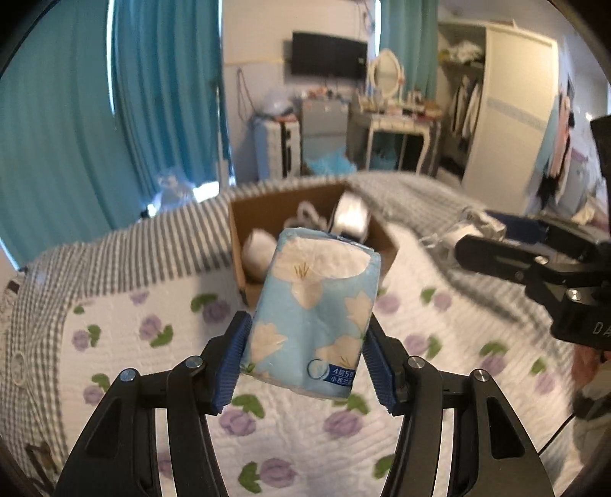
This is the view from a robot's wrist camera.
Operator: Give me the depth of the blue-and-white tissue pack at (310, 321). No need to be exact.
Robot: 10 cm.
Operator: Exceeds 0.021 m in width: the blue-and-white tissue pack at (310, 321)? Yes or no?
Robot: Yes.
